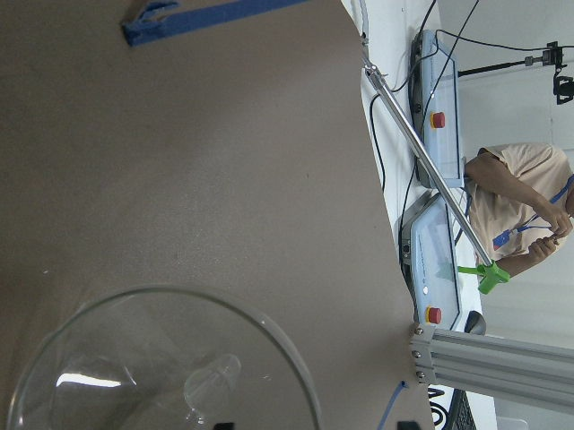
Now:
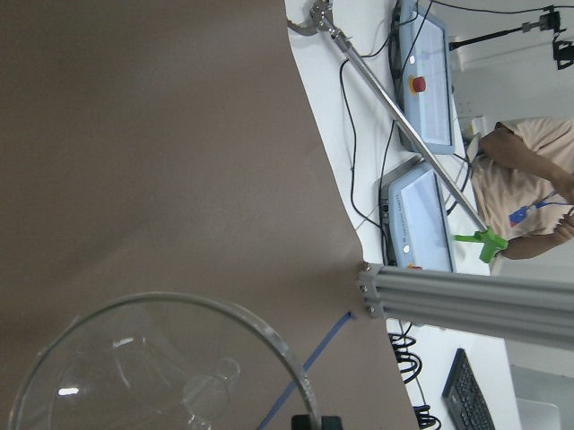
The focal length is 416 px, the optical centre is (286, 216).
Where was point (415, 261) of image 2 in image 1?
[432, 301]
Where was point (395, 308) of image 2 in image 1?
[448, 375]
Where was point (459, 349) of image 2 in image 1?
hidden
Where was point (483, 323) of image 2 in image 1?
[558, 401]
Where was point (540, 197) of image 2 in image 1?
[521, 221]
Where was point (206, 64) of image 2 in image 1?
[293, 126]
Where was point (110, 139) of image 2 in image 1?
[205, 230]
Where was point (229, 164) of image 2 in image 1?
[310, 239]
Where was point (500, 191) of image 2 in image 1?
[485, 215]
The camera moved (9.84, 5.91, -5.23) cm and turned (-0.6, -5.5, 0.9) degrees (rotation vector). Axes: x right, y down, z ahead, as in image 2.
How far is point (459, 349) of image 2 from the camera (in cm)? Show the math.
In image 1: hidden, so can't triangulate
Depth by eye ≈ 105.4 cm
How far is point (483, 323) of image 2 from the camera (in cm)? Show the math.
In image 1: (558, 401)
Lens distortion: small
Corrected for the turn = (558, 401) rotated by (0.6, 5.5, -0.9) degrees = (621, 404)
Disparity in x = 621 − 483 = 138 px
Pixels from centre = 621 − 286 = 335 px
Depth = (focal length × move right − pixels from centre × move ahead) ÷ disparity = (416 × 9.84 − 335 × (-5.23)) ÷ 138 = (4093.44 − (-1752.05)) ÷ 138 = 5845.49 ÷ 138 = 42.4 cm
